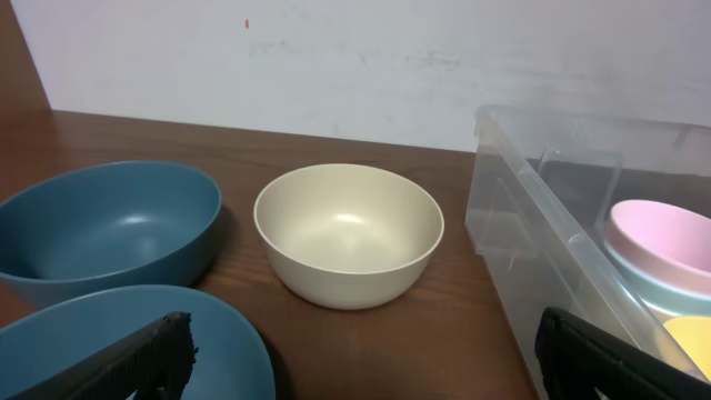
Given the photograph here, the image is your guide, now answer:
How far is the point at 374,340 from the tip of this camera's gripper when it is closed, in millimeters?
205

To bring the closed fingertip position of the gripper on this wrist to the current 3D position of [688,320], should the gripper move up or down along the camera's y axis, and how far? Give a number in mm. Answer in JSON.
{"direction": "down", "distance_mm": 26}

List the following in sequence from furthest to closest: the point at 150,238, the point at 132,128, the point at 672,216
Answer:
1. the point at 132,128
2. the point at 150,238
3. the point at 672,216

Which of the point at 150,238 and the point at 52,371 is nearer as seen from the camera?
the point at 52,371

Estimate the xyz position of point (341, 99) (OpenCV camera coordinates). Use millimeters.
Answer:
(-27, -164, 585)

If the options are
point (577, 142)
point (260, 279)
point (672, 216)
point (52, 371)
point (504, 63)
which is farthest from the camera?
point (504, 63)

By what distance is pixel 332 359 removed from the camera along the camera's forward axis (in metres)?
0.267

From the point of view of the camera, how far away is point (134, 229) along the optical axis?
1.200 ft

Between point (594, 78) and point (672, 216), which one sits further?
point (594, 78)

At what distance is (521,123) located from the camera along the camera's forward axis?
387 mm

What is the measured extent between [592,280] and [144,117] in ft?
2.269

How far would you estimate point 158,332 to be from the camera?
0.084 m

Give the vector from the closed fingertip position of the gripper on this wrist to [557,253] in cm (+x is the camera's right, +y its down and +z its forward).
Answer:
(11.9, -0.2, 11.8)

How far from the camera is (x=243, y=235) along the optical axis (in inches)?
15.02

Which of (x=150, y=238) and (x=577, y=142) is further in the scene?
(x=577, y=142)

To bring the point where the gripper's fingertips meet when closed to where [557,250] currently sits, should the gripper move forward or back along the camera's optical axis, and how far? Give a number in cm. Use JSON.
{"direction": "forward", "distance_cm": 11.7}

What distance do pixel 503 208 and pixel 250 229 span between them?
0.839 feet

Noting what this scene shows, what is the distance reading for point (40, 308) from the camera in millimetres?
244

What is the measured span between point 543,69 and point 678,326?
1.505 feet

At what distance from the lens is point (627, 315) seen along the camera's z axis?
5.89 inches

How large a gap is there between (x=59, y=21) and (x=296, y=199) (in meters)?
0.524

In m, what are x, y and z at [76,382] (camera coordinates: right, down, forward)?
(-0.049, 0.031, 0.062)

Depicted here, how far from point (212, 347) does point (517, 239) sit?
0.759 ft

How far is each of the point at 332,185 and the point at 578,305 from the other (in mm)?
257

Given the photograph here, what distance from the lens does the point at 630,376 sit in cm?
6.2

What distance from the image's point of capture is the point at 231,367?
0.715ft

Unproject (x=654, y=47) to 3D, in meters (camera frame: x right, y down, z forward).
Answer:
(0.423, -0.219, 0.510)
